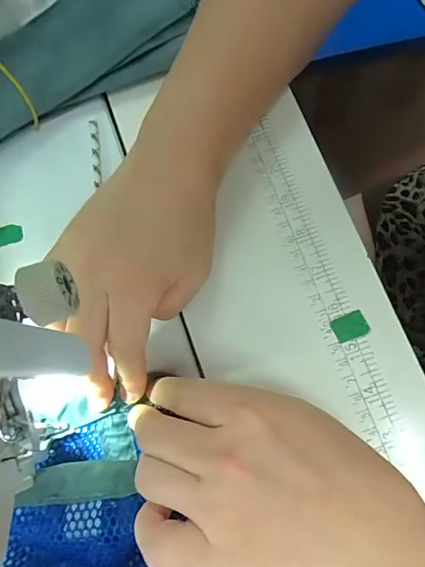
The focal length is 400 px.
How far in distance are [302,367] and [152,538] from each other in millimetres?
115

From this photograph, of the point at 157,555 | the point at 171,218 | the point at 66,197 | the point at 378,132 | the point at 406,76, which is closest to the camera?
the point at 157,555

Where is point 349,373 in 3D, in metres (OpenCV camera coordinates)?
(0.079, 0.052, 0.227)

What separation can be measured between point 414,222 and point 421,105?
0.890ft

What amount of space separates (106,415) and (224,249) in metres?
0.119

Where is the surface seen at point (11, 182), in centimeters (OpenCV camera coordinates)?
(-13.2, -6.7, 27.9)

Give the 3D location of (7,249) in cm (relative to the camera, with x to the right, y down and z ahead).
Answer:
(-13.2, -2.2, 27.2)

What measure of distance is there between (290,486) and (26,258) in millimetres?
211

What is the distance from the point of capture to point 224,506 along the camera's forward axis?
162mm

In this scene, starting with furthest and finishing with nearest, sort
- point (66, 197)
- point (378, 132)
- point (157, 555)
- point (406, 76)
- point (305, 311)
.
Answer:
point (378, 132) > point (406, 76) > point (66, 197) > point (305, 311) > point (157, 555)

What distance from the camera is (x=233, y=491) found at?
0.162 meters

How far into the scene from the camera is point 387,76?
509 mm

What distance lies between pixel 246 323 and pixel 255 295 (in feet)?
0.057

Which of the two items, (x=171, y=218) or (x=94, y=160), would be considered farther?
(x=94, y=160)

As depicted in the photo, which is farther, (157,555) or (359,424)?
(359,424)

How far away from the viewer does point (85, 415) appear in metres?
0.238

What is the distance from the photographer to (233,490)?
162 mm

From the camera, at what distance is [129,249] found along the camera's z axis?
0.664 ft

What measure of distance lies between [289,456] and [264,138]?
19.8cm

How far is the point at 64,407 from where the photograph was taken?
0.782 ft

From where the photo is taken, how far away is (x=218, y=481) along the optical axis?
0.537ft

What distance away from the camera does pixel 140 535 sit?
169mm

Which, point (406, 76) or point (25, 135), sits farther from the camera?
point (406, 76)
